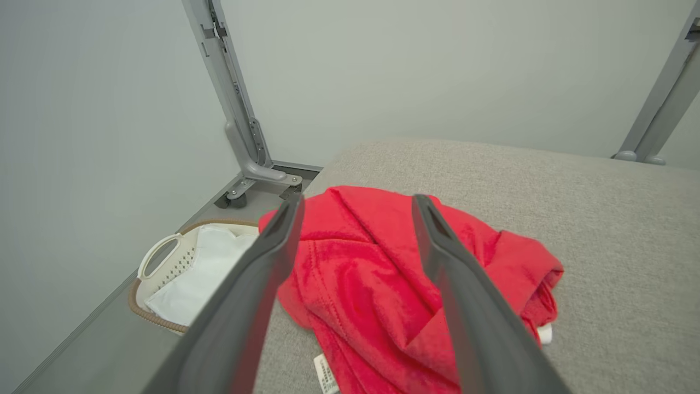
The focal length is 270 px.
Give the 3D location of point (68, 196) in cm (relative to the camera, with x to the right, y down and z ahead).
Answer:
(-52.2, 1.8, 46.2)

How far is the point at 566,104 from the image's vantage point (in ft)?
1.780

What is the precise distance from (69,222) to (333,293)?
594 millimetres

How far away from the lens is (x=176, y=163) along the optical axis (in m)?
0.664

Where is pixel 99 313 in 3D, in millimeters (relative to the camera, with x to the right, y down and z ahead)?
(-542, 273, 539)

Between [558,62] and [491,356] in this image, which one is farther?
[558,62]

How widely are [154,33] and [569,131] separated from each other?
929 mm

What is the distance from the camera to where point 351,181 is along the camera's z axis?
35.0 centimetres

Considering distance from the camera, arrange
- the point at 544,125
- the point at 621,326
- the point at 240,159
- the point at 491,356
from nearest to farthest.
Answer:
the point at 491,356 → the point at 621,326 → the point at 544,125 → the point at 240,159

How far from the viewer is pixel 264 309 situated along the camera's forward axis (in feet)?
0.224

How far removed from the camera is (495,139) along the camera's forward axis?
2.098ft

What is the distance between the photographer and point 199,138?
717mm

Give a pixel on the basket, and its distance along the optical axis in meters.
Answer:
(180,268), 0.586 meters

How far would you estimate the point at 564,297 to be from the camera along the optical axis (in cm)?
19.3

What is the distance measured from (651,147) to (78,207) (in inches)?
45.68

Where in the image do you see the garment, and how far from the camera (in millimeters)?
[371, 285], 176 millimeters

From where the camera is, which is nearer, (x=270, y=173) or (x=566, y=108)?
(x=566, y=108)

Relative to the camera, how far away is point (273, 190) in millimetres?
955

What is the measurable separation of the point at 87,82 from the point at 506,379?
70.1 cm
